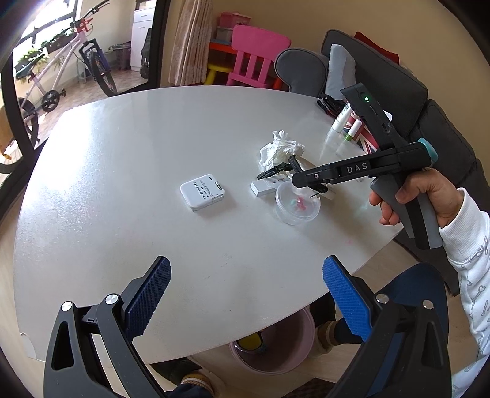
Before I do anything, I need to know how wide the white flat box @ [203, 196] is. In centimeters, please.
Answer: 4.8 cm
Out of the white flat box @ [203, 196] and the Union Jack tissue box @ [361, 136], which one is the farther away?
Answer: the Union Jack tissue box
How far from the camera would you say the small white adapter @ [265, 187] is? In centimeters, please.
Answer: 25.0 cm
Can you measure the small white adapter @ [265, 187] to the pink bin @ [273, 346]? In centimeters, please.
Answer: 51.8 cm
